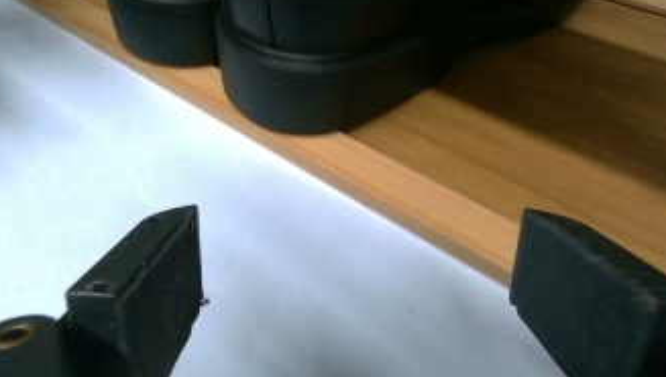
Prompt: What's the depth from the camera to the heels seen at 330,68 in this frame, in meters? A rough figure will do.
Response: approx. 0.17 m

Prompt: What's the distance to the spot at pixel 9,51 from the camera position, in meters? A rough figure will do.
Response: approx. 0.24 m

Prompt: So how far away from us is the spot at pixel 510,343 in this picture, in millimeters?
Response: approx. 146 mm

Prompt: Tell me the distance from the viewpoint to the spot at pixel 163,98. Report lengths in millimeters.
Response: approx. 221 mm

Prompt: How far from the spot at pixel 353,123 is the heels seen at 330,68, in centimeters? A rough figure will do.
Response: approx. 3 cm

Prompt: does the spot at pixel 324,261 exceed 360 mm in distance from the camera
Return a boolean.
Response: false

